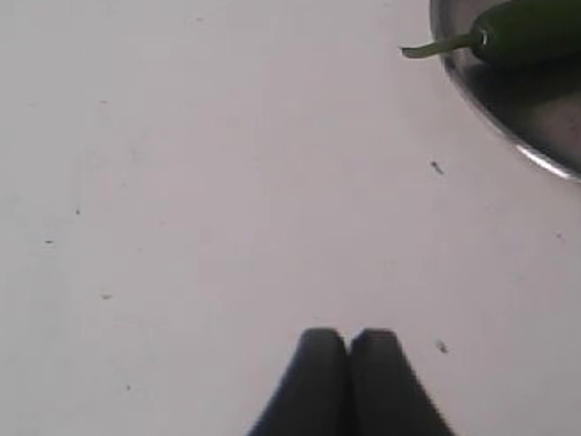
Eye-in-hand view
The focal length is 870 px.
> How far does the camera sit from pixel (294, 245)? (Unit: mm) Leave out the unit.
302
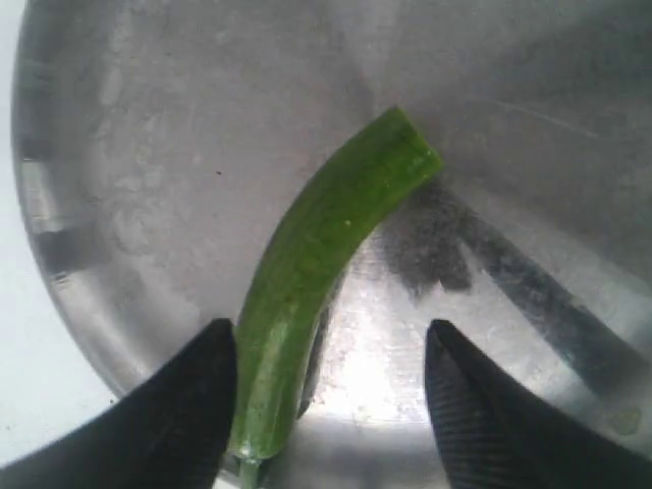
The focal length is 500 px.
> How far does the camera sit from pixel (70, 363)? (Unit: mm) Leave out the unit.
224
